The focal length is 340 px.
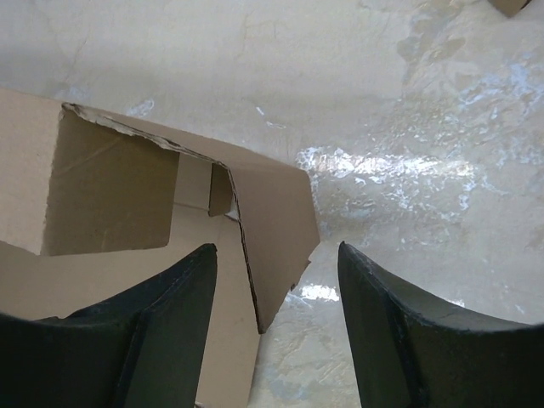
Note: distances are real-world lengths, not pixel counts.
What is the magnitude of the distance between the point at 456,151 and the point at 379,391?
0.222 metres

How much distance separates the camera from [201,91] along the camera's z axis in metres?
0.301

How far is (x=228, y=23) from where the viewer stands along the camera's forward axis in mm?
293

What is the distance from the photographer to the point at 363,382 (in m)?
0.103

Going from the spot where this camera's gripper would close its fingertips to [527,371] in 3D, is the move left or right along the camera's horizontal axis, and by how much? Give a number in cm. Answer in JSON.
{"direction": "right", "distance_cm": 3.1}

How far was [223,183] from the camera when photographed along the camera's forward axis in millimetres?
298

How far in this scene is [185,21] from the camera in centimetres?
30.2

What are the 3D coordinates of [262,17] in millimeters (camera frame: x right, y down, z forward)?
(-14, -166, 286)

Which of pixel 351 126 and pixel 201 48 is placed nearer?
pixel 351 126

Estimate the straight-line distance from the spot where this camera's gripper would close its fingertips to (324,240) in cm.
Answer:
13.8

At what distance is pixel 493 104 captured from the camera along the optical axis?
0.249 meters

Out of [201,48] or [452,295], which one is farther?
[201,48]

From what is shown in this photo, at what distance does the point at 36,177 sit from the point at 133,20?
259 millimetres

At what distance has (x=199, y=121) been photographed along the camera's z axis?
0.302 meters

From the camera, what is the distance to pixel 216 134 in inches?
11.78

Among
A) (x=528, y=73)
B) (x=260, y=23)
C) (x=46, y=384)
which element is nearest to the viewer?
(x=46, y=384)

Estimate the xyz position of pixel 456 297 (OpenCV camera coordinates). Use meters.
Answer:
(0.139, 0.069, 0.260)

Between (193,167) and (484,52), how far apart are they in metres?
0.252

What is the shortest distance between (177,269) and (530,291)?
10.48 inches

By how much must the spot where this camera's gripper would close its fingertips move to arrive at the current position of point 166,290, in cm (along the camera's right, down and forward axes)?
(-2.9, 0.4, -5.9)

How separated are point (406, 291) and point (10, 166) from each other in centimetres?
14.6

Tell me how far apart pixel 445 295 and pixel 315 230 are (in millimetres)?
114

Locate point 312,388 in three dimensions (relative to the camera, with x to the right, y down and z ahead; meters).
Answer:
(0.029, 0.155, 0.287)

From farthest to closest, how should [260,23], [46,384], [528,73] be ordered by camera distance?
[260,23]
[528,73]
[46,384]

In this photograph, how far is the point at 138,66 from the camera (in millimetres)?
314

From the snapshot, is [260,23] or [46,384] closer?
[46,384]

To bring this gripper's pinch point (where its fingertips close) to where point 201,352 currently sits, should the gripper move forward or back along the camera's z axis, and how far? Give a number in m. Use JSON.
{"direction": "back", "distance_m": 0.028}
